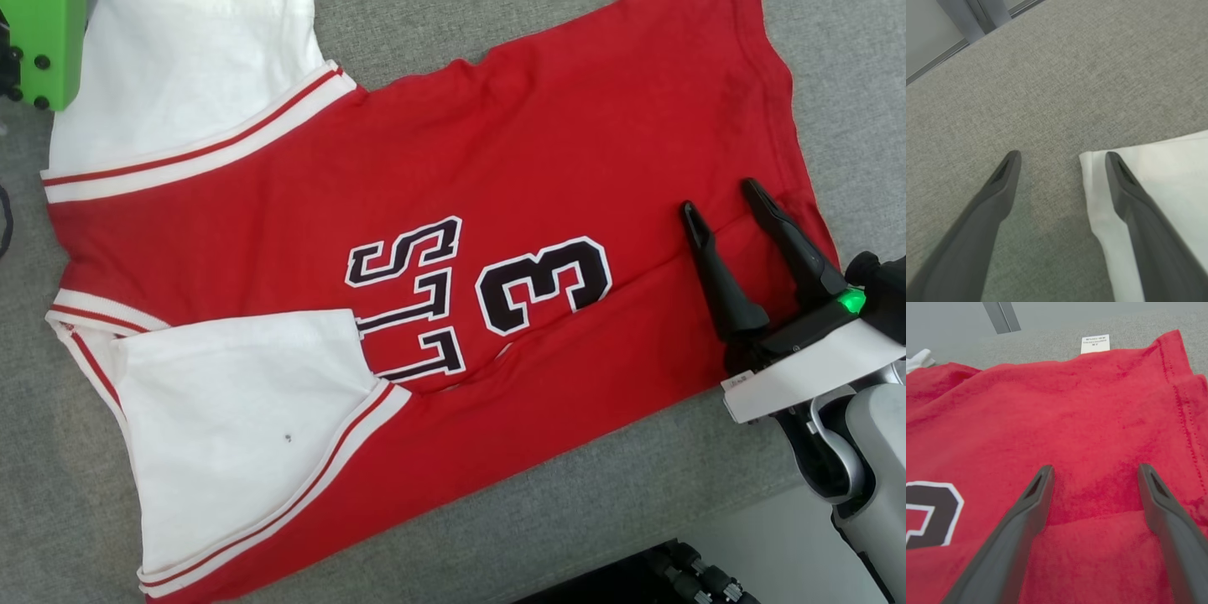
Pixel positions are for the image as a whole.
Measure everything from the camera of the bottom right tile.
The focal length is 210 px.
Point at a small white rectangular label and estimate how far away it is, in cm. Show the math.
Location: (1094, 344)
Edge pixels: (1081, 345), (1109, 342)
Size in pixels = sqrt((1109 - 1081)**2 + (345 - 342)**2) = 28 px
Real size ~ 2.6 cm
Distance = focal length * real size / size in pixels = 210 * 2.6 / 28 = 19.5 cm
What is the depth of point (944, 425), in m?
0.154
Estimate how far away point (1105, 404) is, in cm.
14.7
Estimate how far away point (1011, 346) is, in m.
0.245
